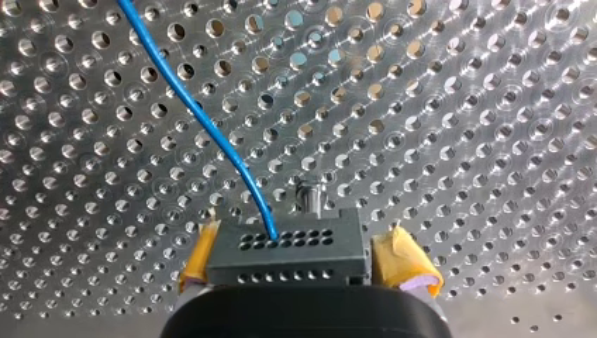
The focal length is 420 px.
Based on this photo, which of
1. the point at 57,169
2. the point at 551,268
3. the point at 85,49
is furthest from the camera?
the point at 551,268

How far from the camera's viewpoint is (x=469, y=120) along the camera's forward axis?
0.236 meters

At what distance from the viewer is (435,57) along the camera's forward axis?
21.9 centimetres

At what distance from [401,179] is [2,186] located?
0.813 ft

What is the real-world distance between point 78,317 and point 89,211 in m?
0.102

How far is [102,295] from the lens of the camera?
0.310 meters

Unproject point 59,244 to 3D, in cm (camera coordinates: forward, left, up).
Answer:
(28.7, 16.2, -4.3)

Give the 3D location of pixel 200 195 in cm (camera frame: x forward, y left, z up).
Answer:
(26.5, 6.2, -0.9)

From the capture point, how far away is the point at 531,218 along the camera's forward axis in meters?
0.267

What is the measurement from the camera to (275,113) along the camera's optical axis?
0.236 metres

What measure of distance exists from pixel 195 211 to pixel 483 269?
0.648 ft

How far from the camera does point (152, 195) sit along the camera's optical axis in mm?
266

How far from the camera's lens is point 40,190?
267 mm

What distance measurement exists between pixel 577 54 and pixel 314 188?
0.155 metres

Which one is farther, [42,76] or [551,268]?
[551,268]

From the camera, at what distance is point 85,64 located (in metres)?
0.227

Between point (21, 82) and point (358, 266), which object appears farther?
point (21, 82)

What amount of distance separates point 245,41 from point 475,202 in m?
0.166

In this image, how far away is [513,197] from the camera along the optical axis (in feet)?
0.851

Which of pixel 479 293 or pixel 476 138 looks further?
pixel 479 293

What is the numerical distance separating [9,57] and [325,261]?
0.694 feet

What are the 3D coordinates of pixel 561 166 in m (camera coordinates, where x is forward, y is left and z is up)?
(0.248, -0.152, 0.008)

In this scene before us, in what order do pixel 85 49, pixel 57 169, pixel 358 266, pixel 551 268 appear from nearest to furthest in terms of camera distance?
pixel 358 266 → pixel 85 49 → pixel 57 169 → pixel 551 268
